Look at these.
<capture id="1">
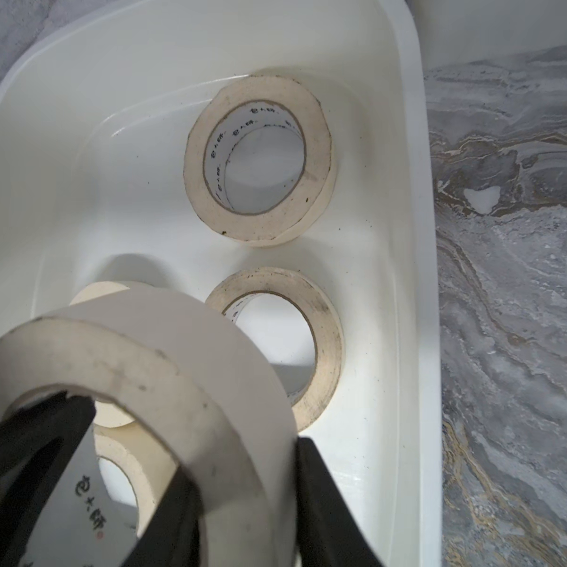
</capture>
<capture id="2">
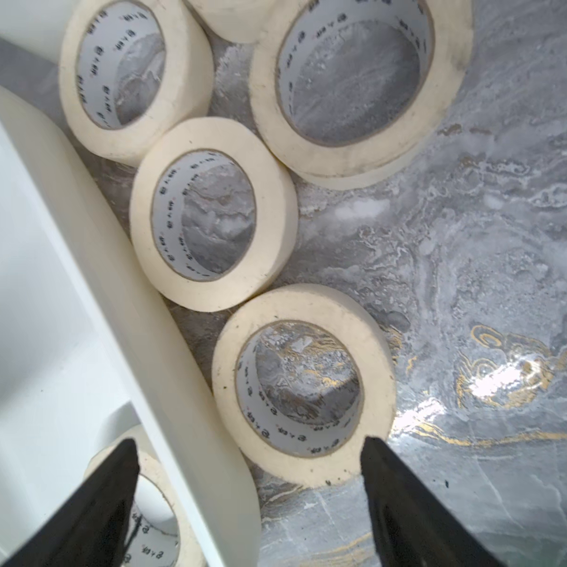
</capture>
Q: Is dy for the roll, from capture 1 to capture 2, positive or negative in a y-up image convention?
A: negative
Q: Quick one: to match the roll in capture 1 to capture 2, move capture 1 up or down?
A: down
